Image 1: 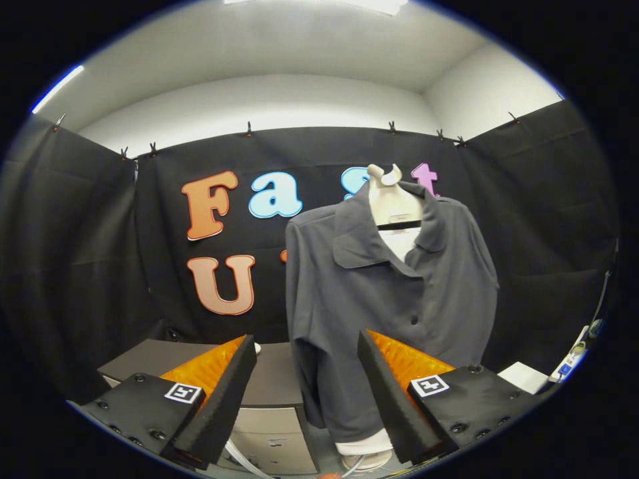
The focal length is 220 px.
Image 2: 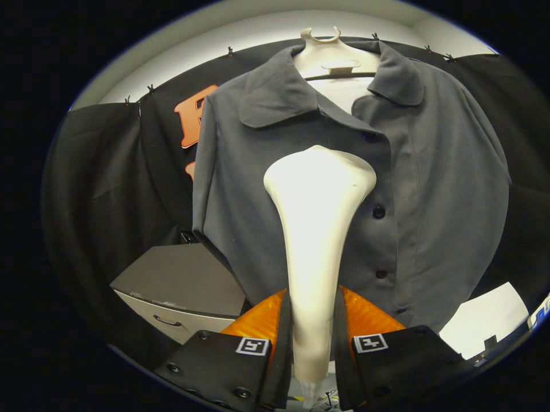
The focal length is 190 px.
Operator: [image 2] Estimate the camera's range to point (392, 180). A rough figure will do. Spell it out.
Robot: seven inches
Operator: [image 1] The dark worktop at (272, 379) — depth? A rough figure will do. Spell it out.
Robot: fifteen inches
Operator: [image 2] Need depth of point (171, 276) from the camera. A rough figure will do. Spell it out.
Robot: seventeen inches
